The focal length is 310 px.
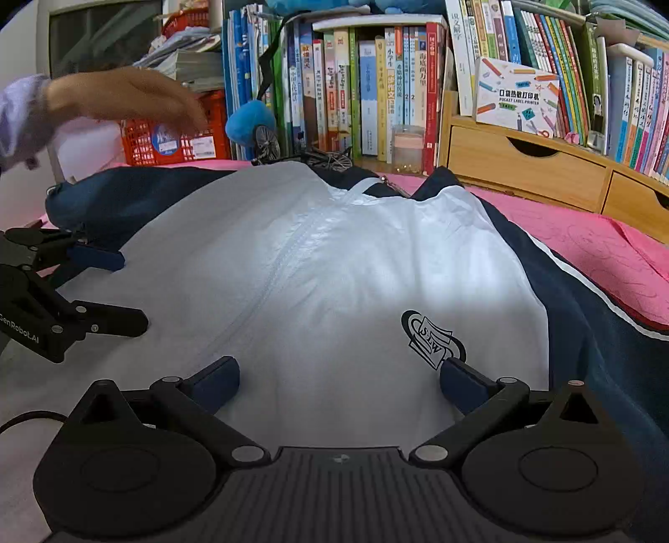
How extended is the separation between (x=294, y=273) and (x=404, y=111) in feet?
1.174

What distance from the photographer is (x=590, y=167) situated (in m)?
0.297

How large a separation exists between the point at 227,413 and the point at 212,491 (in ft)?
0.309

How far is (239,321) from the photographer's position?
17.0 cm

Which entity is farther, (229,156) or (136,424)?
(229,156)

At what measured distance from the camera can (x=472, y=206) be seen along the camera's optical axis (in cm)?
21.5

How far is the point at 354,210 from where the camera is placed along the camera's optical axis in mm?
238

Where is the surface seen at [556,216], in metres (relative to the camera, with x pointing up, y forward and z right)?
(0.088, 0.316, 0.266)

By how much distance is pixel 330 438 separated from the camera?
0.397 ft

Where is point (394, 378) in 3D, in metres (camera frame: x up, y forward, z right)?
(-0.042, 0.140, 0.025)

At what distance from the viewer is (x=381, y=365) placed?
0.145 meters

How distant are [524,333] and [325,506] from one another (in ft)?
0.469

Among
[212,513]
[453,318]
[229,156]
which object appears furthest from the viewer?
[229,156]

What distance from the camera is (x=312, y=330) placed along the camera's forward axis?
16.2cm

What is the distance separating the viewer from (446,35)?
0.315 m

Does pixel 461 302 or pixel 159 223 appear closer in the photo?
pixel 461 302

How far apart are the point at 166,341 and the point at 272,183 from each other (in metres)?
0.180

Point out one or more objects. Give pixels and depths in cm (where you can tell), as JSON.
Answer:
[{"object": "bookshelf", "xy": [376, 84], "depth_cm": 41.0}, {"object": "pink-covered bench", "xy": [594, 242], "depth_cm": 27.2}, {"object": "jacket", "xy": [335, 267], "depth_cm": 19.4}, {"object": "red crate", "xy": [176, 134]}, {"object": "printed crest", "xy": [433, 341], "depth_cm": 15.4}]
